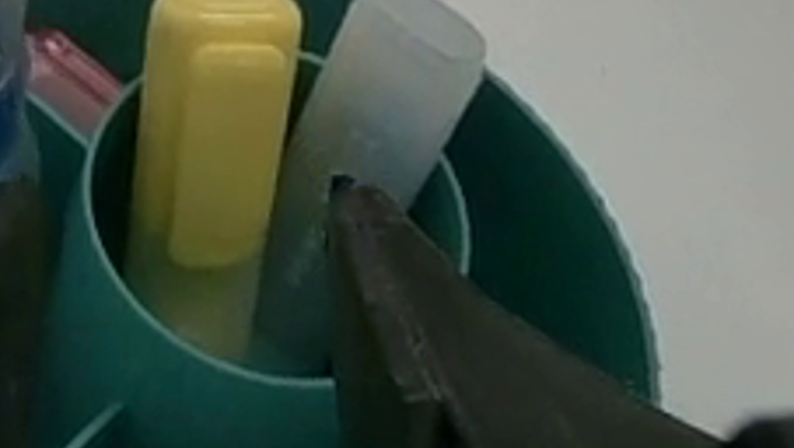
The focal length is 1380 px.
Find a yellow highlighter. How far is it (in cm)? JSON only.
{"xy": [218, 40], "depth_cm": 20.4}
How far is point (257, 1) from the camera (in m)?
0.21
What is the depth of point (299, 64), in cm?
22.9
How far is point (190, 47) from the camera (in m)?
0.20
